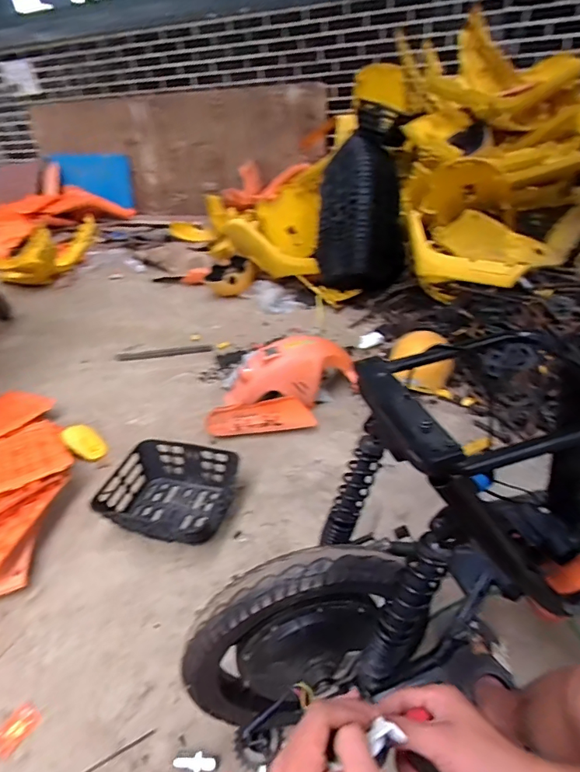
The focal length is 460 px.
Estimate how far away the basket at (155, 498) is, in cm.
120.2
